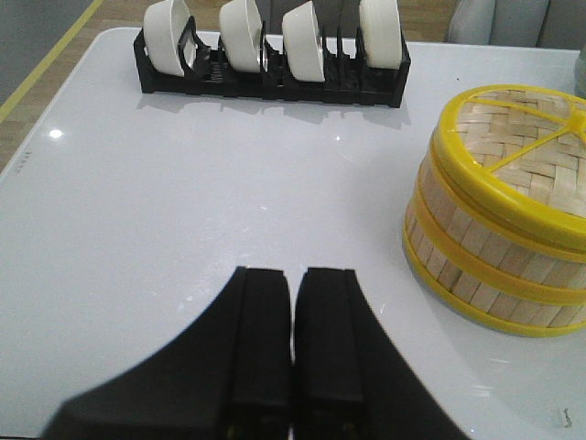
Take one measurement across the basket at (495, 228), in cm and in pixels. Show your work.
Real size ~ 24.2 cm
Opposite edges: (494, 85), (494, 327)
Size in pixels = 327 - 85 = 242 px
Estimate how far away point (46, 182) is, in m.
0.544
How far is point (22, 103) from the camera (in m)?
2.044
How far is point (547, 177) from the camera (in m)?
0.359
